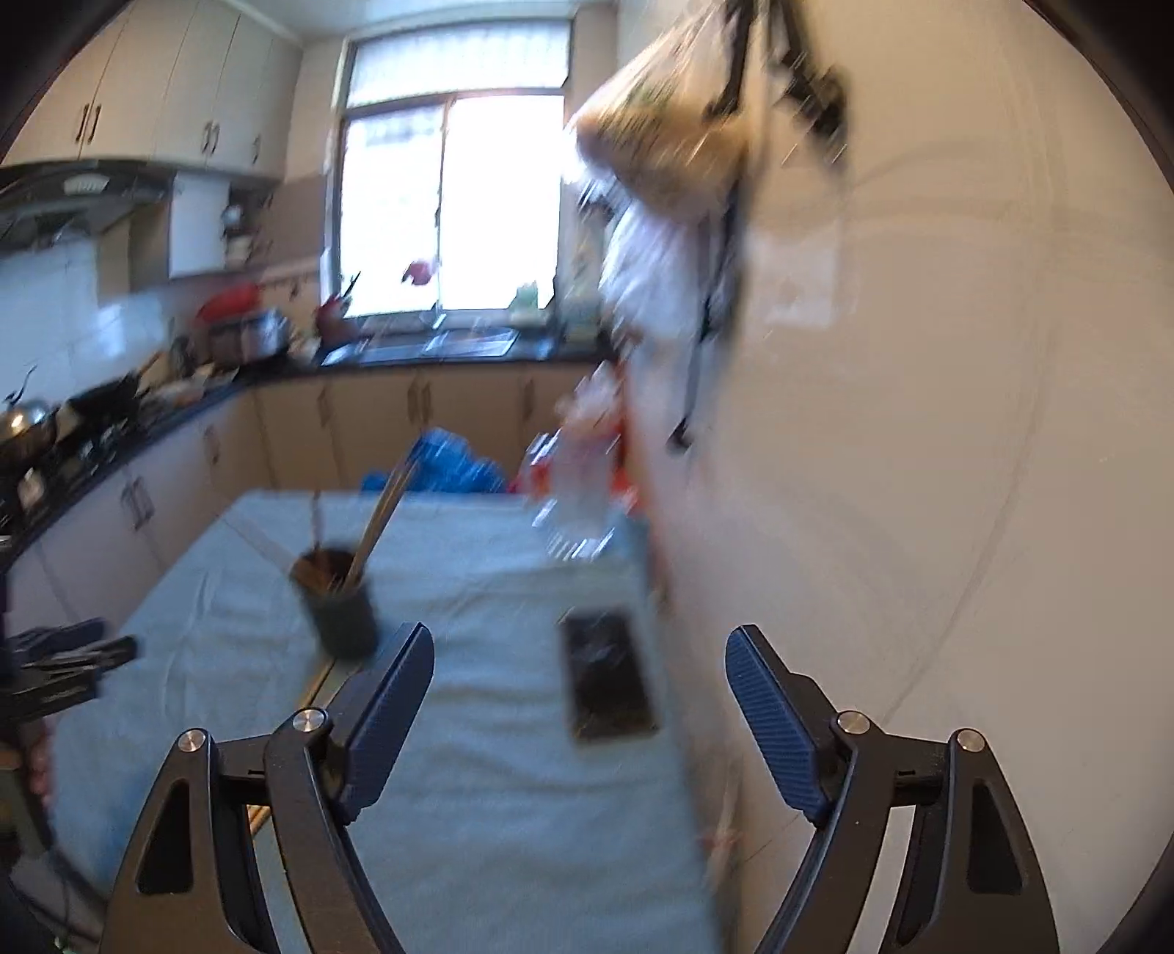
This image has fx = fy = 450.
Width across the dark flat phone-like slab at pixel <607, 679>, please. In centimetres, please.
7.8 centimetres
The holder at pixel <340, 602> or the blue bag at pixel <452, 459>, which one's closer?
the holder
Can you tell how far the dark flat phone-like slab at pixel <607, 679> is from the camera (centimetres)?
41.7 centimetres
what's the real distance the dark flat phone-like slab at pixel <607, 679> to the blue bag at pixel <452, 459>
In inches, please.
29.6 inches
